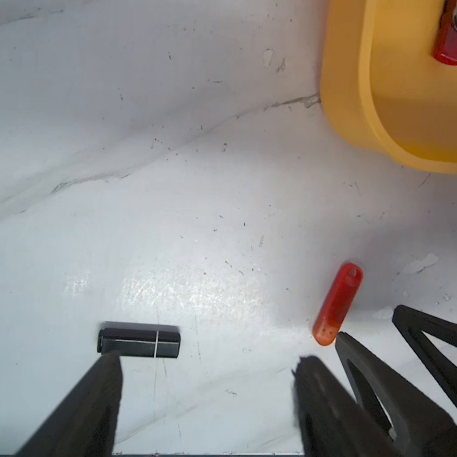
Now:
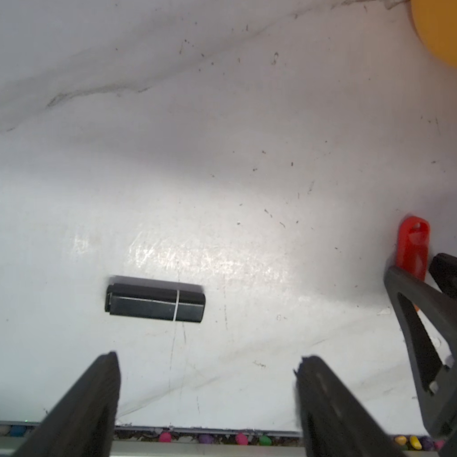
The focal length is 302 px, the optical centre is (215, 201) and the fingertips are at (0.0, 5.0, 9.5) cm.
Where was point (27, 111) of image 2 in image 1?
[36, 197]
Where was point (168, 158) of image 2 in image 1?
[145, 225]
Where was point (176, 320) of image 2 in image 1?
[157, 357]
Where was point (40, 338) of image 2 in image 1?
[43, 377]
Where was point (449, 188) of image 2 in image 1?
[375, 235]
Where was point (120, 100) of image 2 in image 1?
[107, 185]
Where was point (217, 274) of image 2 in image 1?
[190, 316]
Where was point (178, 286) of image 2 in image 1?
[157, 327]
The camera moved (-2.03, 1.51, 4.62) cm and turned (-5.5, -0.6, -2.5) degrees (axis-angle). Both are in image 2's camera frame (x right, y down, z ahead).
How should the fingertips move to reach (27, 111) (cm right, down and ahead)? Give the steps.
Same point in image 1: (36, 197)
Lens distortion: small, but non-square pixels can throw off triangulation
Depth ≈ 14.7 cm
Right of the camera ≈ -9.2 cm
Down from the camera ≈ -4.1 cm
Offset = (right, down, depth) − fingertips = (-9.2, -4.1, 14.7) − (0.0, 5.0, 9.5) = (-9.2, -9.1, 5.2) cm
Between the fingers? no
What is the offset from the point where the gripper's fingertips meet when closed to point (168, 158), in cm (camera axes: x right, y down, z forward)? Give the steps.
Same point in image 1: (145, 225)
Lens distortion: small, but non-square pixels can throw off triangulation
Depth ≈ 16.1 cm
Right of the camera = (x − centre x) × depth / focal length = (168 − 215) × 16.1 / 302 = -2.5 cm
Down from the camera = (y − centre y) × depth / focal length = (158 − 201) × 16.1 / 302 = -2.3 cm
Offset = (right, down, depth) − fingertips = (-2.5, -2.3, 16.1) − (0.0, 5.0, 9.5) = (-2.5, -7.3, 6.6) cm
Between the fingers? no
